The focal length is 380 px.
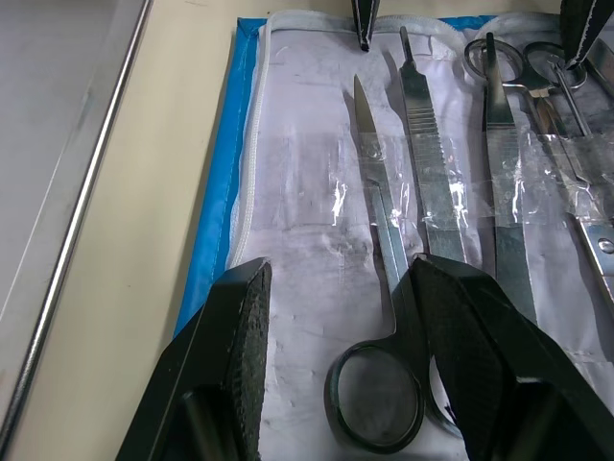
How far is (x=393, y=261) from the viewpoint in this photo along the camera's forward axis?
105 mm

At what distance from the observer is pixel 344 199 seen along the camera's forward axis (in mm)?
114

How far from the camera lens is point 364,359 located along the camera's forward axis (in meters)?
0.094

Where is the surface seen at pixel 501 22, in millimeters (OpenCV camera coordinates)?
(77, -83, 148)

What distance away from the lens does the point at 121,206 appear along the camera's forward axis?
124 mm

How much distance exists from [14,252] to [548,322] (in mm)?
158

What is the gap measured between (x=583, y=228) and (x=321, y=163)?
0.078 meters

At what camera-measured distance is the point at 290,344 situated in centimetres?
9.8

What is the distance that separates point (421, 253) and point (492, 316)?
0.133 ft

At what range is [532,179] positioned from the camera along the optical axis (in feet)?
0.375

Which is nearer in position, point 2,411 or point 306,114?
point 2,411

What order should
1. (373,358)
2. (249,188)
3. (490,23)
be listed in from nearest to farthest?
(373,358) < (249,188) < (490,23)

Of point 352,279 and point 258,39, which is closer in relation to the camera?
point 352,279

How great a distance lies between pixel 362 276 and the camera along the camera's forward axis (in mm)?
104

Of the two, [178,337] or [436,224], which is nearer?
[178,337]

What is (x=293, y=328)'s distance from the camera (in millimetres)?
100

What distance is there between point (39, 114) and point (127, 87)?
3.5 centimetres

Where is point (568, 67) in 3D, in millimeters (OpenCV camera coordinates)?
(95, -60, 137)

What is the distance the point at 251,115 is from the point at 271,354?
80mm

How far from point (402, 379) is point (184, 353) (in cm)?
5.4

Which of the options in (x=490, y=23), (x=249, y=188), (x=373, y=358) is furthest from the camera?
(x=490, y=23)

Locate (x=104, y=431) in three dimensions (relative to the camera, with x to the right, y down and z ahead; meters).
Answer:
(-0.052, 0.051, 0.094)

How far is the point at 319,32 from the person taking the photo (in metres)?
0.151
